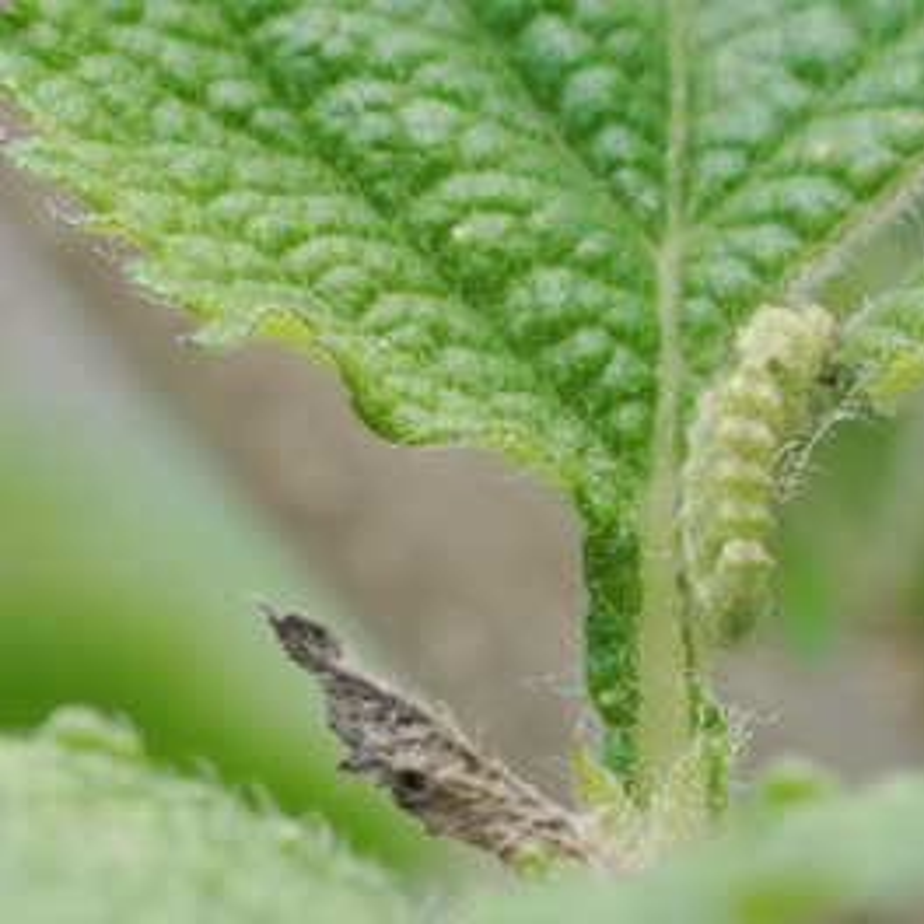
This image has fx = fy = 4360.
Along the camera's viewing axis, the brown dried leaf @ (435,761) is 14 cm out.
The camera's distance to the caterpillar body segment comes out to 16 cm.
